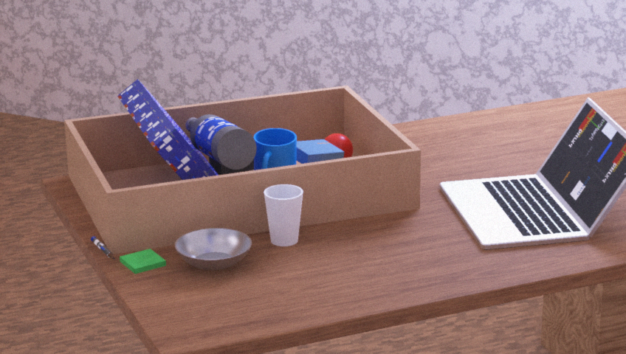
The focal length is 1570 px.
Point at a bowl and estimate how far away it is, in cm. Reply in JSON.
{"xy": [213, 248], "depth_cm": 281.5}
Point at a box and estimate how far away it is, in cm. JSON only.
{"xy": [164, 133], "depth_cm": 285.6}
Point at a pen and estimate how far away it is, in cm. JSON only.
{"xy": [102, 247], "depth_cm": 282.2}
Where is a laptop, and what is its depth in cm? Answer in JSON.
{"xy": [551, 192], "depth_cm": 302.8}
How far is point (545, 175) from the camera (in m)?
3.078
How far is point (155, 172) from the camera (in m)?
3.170
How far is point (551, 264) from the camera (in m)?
2.759
